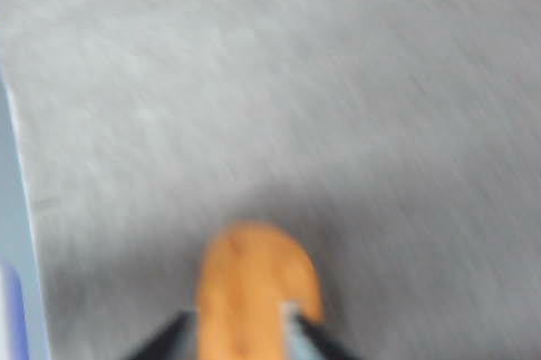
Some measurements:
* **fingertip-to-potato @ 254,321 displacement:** Right 0.4cm, down 4.7cm, forward 7.4cm.
